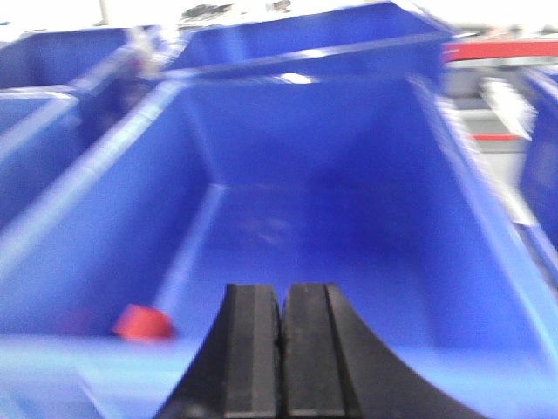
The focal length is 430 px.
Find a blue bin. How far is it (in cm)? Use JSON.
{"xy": [349, 175], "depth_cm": 66.3}
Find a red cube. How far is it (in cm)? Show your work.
Position in the image: (142, 323)
Endpoints: (142, 306), (142, 339)
Apparent size = 339 − 306 = 33 px
True size ≈ 3.3 cm
Depth = focal length × true size ÷ apparent size = 430 × 3.3 ÷ 33 = 43.0 cm
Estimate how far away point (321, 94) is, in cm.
60.1
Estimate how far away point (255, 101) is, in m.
0.617
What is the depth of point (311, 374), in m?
0.080
